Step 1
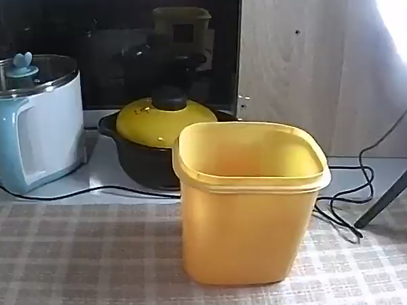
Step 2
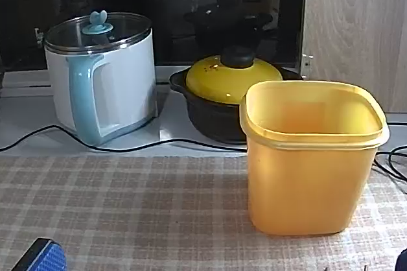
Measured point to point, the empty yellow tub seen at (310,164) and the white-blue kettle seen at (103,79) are 30.7 centimetres apart.
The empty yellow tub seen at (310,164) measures 12.4 centimetres across.
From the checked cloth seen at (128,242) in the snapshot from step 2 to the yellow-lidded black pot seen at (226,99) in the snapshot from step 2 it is 22.7 centimetres.
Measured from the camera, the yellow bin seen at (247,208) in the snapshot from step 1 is 35.7 centimetres away.
